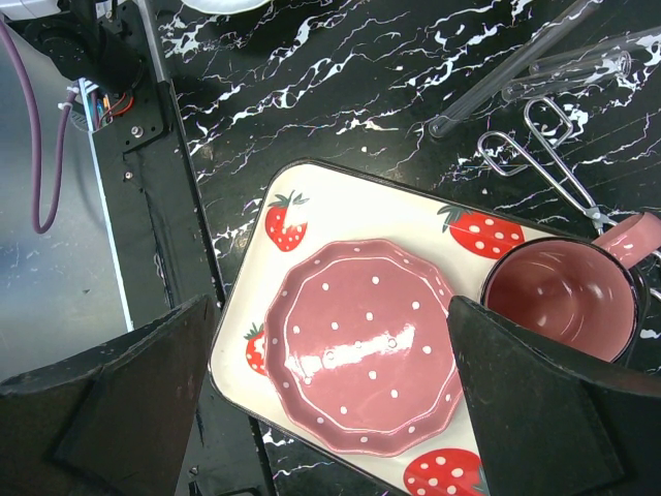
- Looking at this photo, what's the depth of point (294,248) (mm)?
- Roughly 423 mm
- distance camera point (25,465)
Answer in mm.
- Roughly 60 mm
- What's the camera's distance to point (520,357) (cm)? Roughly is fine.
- Roughly 9 cm
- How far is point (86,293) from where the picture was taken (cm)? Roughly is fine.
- Roughly 50 cm
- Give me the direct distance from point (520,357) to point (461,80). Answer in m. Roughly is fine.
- Roughly 0.37 m
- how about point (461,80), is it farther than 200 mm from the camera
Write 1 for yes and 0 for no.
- 1
